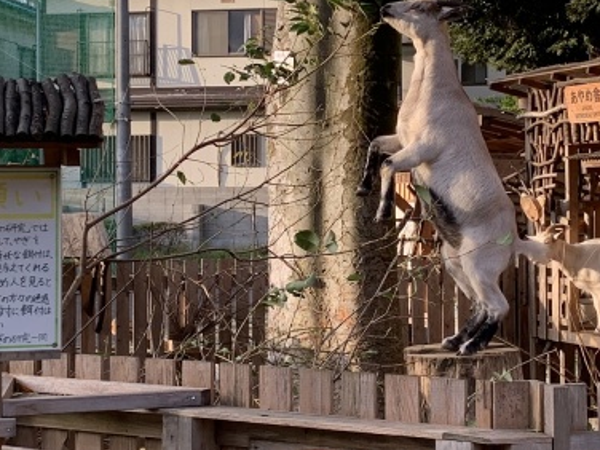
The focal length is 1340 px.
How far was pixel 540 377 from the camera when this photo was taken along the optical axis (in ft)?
39.9

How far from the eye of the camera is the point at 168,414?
4.63 metres

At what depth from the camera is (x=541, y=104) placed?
53.5 feet

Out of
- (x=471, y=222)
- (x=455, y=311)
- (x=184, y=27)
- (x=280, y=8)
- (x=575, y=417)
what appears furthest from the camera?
(x=184, y=27)

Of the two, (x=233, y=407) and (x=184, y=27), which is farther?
(x=184, y=27)

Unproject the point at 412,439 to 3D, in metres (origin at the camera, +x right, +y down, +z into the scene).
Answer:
(0.35, 0.67, 4.19)

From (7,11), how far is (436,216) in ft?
18.4

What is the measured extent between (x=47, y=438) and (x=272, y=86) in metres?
2.13

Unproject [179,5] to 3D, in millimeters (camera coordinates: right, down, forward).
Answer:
(-3090, -5630, 34404)

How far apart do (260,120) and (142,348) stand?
3846mm

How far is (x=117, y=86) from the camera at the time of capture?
42.8 ft

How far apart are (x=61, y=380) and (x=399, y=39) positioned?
112 inches

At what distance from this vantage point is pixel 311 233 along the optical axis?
5633mm

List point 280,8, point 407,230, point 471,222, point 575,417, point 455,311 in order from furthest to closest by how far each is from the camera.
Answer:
point 407,230
point 455,311
point 280,8
point 471,222
point 575,417

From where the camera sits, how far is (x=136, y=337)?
407 inches

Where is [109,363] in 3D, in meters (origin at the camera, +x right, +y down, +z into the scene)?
(-0.73, 0.53, 5.16)

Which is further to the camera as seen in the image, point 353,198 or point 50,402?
point 353,198

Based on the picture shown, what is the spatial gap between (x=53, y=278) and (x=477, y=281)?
219 cm

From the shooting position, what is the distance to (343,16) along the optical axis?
263 inches

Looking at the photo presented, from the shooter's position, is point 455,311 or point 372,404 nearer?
point 372,404

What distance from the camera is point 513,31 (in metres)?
24.1

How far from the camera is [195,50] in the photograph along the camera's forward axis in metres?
34.3

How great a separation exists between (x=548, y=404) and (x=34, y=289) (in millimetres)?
1679
